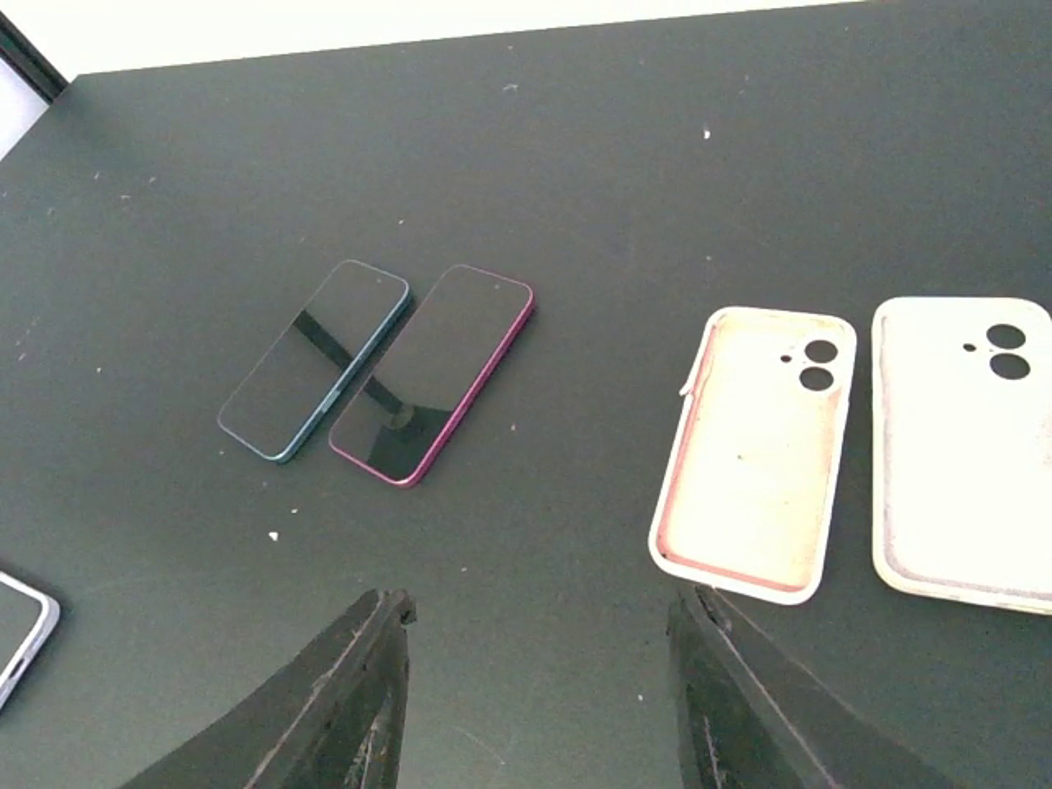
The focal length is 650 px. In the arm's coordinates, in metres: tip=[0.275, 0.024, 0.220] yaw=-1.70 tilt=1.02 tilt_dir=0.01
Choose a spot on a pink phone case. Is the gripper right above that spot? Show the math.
Pink phone case: pixel (415, 477)
Where the gripper would land: (652, 732)
Gap right in the picture ≈ -0.119 m
Gap up in the picture ≈ 0.129 m
Picture right, in the arm's axes = (cos(yaw), sin(yaw)) = (cos(-1.70), sin(-1.70)) = (-0.129, -0.992)
Picture up, in the arm's axes = (-sin(yaw), cos(yaw)) = (0.992, -0.129)
Move = gap right × picture right + gap up × picture up = -0.119 × (-0.129, -0.992) + 0.129 × (0.992, -0.129) = (0.143, 0.101) m
Goal = tip + move = (0.275, 0.024) + (0.143, 0.101) = (0.418, 0.125) m
Distance to move = √(0.143² + 0.101²) = 0.175 m
Lined up (within 0.02 m)? 0.175 ≥ 0.02, so no
